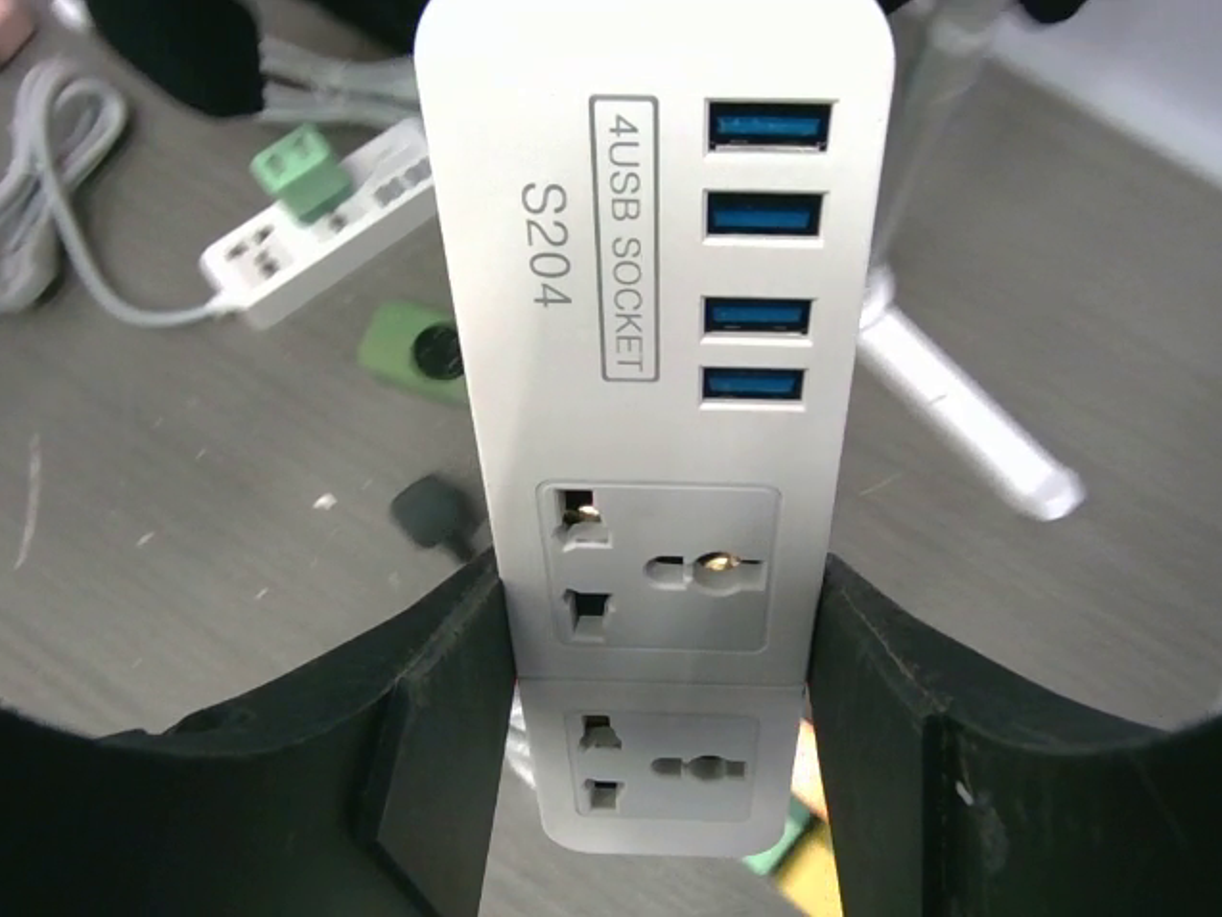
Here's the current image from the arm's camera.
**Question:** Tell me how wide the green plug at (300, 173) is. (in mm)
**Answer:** 42 millimetres

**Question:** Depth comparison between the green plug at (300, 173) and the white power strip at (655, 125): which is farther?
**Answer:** the green plug

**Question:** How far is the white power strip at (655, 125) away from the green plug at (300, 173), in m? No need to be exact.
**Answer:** 0.44 metres

